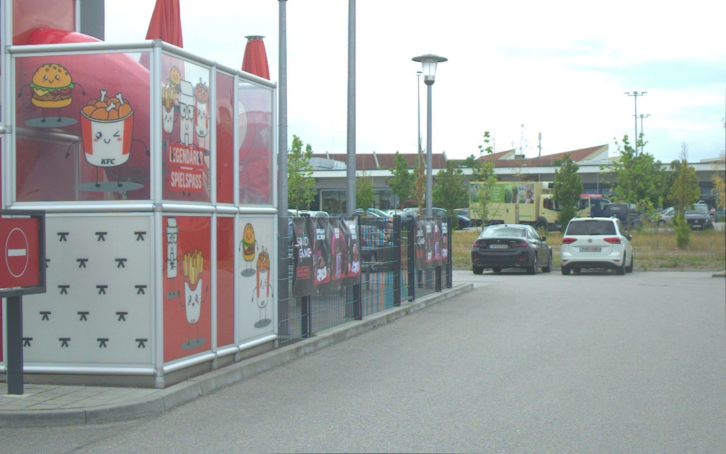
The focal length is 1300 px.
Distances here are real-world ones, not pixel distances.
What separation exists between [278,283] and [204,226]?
213cm

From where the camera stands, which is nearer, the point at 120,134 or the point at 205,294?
the point at 120,134

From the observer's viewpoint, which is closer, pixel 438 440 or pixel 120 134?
pixel 438 440

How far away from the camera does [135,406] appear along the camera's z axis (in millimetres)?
8890

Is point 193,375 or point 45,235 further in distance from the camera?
point 193,375

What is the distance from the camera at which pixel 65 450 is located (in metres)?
7.85

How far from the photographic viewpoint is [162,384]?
9.55 m

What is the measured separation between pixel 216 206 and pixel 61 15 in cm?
198

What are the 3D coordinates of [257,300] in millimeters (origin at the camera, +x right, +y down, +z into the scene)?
(-930, 697, 11694)

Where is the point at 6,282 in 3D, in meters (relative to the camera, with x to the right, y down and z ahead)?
(-2.42, 0.41, 8.87)

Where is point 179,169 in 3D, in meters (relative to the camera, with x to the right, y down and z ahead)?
(-1.44, -0.42, 10.30)

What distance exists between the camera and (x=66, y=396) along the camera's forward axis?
918 centimetres

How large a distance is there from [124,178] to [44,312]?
1346mm

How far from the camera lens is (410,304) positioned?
1859 cm

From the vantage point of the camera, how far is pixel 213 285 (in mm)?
10543

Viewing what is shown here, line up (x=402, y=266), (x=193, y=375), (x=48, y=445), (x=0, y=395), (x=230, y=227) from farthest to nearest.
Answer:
(x=402, y=266) > (x=230, y=227) > (x=193, y=375) > (x=0, y=395) > (x=48, y=445)

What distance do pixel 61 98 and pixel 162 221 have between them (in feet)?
4.05

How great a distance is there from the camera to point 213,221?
1042 centimetres

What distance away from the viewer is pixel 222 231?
10647 millimetres

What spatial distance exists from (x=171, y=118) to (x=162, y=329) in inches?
61.3

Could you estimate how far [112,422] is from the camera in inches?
337

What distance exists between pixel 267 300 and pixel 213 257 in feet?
5.30

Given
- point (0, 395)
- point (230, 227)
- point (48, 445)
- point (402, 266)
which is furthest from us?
point (402, 266)
